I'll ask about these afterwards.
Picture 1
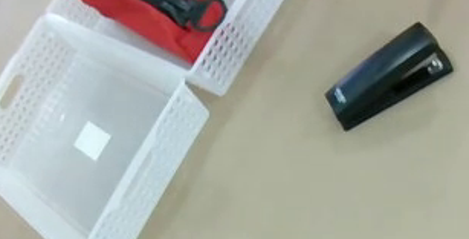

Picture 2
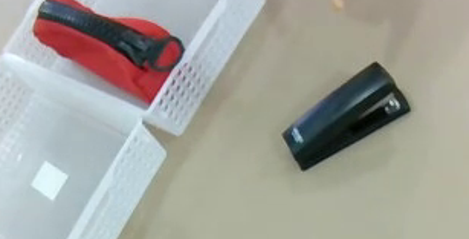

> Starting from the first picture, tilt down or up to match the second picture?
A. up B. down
A.
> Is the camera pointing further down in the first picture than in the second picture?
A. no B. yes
B.
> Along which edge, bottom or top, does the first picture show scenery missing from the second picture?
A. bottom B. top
A.
